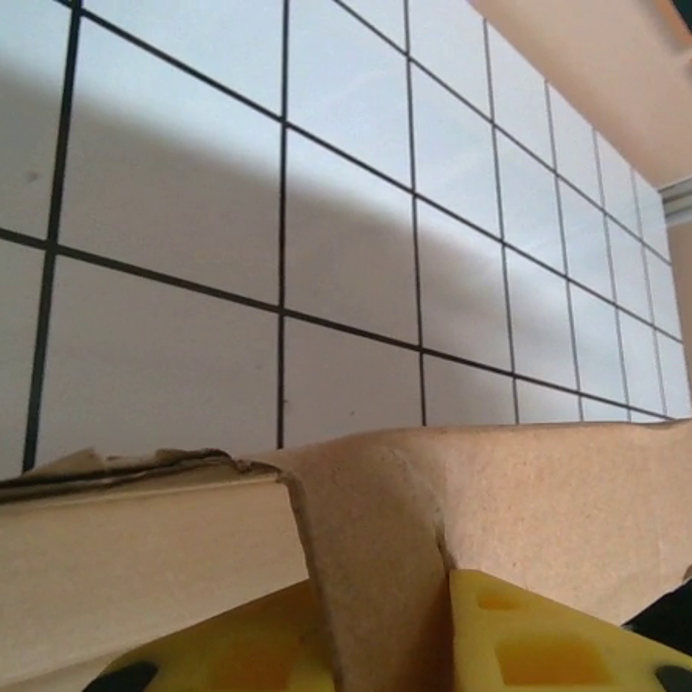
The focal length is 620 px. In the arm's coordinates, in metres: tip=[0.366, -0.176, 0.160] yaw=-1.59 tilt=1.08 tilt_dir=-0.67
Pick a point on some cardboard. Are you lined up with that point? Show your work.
Cardboard: at (33, 579)
Going straight down, the gripper lands at: (56, 585)
Error right in the image ≈ -0.006 m
Error up in the image ≈ 0.002 m
Image right, in the arm's axes = (cos(yaw), sin(yaw)) = (cos(-1.59), sin(-1.59)) = (-0.019, -1.000)
Image up, in the arm's axes = (-sin(yaw), cos(yaw)) = (1.000, -0.019)
Move = error right * image right + error up * image up = -0.006 * (-0.019, -1.000) + 0.002 * (1.000, -0.019) = (0.002, 0.006) m
Goal = tip + move = (0.366, -0.176) + (0.002, 0.006) = (0.368, -0.170) m
Distance to move = sqrt(0.002^2 + 0.006^2) = 0.006 m
Lined up (within 0.02 m)? 0.006 < 0.02, so yes
